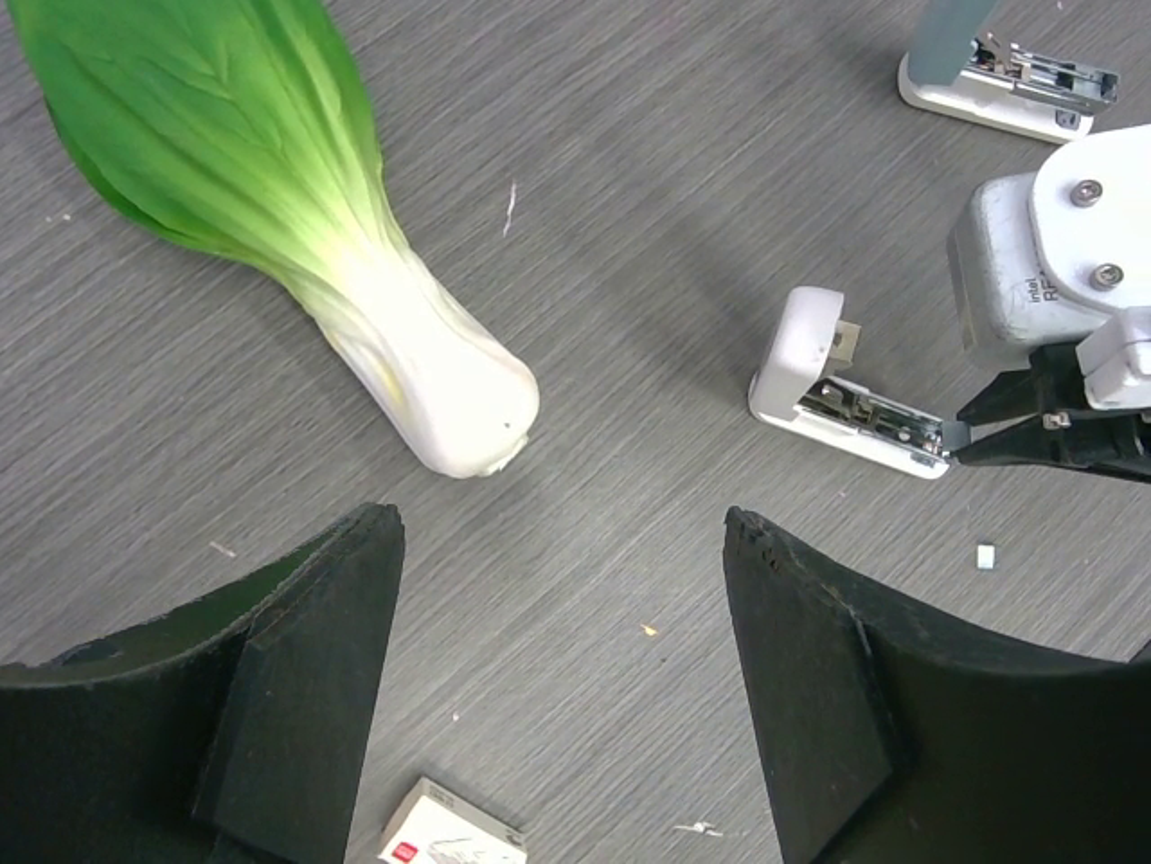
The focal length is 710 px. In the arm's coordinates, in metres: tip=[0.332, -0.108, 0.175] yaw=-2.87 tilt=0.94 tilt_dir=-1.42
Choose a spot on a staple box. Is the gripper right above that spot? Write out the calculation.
Staple box: pixel (452, 834)
Where the gripper would land: (507, 496)
Offset right in the picture ≈ -0.022 m
Offset up in the picture ≈ -0.136 m
Picture right, in the arm's axes = (cos(yaw), sin(yaw)) = (cos(-2.87), sin(-2.87)) = (-0.963, -0.268)
Picture up, in the arm's axes = (-sin(yaw), cos(yaw)) = (0.268, -0.963)
Move = offset right × picture right + offset up × picture up = -0.022 × (-0.963, -0.268) + (-0.136) × (0.268, -0.963) = (-0.015, 0.137) m
Goal = tip + move = (0.332, -0.108) + (-0.015, 0.137) = (0.317, 0.029) m
Distance to move = √((-0.015)² + 0.137²) = 0.138 m
Lined up (within 0.02 m)? 0.138 ≥ 0.02, so no
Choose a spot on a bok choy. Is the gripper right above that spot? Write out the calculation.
Bok choy: pixel (326, 236)
Where the gripper would land: (507, 496)
Offset right in the picture ≈ -0.066 m
Offset up in the picture ≈ 0.091 m
Picture right, in the arm's axes = (cos(yaw), sin(yaw)) = (cos(-2.87), sin(-2.87)) = (-0.963, -0.268)
Picture up, in the arm's axes = (-sin(yaw), cos(yaw)) = (0.268, -0.963)
Move = offset right × picture right + offset up × picture up = -0.066 × (-0.963, -0.268) + 0.091 × (0.268, -0.963) = (0.088, -0.070) m
Goal = tip + move = (0.332, -0.108) + (0.088, -0.070) = (0.420, -0.178) m
Distance to move = √(0.088² + (-0.070)²) = 0.112 m
Lined up (within 0.02 m)? 0.112 ≥ 0.02, so no
